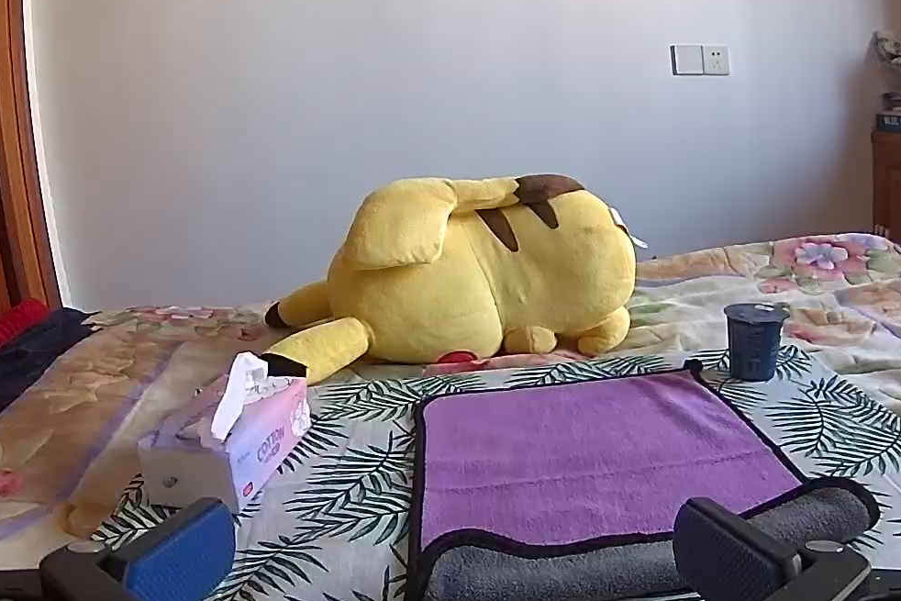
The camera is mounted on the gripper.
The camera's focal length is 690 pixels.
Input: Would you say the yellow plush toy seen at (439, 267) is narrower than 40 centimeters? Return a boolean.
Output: True
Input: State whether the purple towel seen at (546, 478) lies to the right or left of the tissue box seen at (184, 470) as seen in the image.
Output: Right
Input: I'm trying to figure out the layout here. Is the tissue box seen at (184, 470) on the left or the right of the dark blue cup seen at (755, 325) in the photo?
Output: Left
